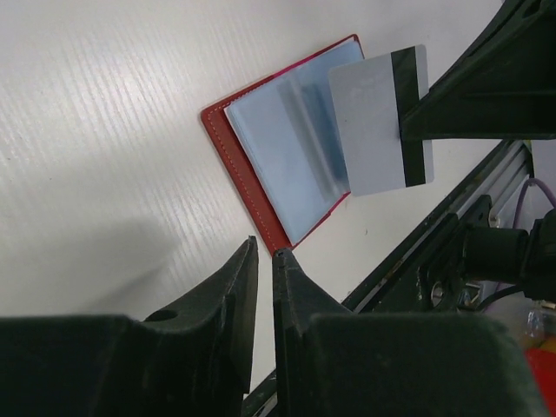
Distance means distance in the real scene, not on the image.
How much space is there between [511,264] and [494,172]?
0.612 feet

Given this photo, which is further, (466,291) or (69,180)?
(466,291)

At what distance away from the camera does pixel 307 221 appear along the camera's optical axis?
230 mm

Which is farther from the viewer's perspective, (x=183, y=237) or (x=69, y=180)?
(x=183, y=237)

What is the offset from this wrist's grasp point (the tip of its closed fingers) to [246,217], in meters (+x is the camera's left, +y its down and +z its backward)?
(0.014, -0.016, -0.055)

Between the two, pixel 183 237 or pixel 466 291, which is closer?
pixel 183 237

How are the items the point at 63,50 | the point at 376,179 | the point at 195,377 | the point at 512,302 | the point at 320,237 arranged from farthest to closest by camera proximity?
the point at 512,302 → the point at 320,237 → the point at 376,179 → the point at 63,50 → the point at 195,377

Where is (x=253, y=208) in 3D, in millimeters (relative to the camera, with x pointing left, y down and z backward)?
(16, -3, -203)

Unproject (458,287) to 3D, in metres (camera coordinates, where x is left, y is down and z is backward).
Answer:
(-0.207, 0.088, -0.393)

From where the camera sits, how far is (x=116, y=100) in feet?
0.51

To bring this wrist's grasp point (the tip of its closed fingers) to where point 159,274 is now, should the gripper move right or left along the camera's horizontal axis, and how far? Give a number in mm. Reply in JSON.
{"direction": "left", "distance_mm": 55}

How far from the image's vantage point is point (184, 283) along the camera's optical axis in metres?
0.18

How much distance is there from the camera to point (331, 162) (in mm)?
243

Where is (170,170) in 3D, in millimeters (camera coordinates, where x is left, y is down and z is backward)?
(56, -21, -173)

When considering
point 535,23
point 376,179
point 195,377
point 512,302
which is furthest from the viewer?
point 512,302

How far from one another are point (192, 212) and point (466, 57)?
0.556 ft

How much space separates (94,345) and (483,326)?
3.8 centimetres

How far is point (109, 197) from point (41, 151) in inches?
1.24

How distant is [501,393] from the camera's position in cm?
2.9

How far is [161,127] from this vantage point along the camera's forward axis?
169 millimetres

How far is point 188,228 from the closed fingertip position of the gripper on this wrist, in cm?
5.4

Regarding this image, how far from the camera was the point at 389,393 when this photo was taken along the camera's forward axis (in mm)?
29

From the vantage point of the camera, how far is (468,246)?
0.39 metres

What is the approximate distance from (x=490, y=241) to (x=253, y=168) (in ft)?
1.01

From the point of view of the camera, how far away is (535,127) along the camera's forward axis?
0.595 feet

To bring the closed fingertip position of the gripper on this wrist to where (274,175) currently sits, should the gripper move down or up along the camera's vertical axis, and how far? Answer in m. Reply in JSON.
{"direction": "up", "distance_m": 0.042}
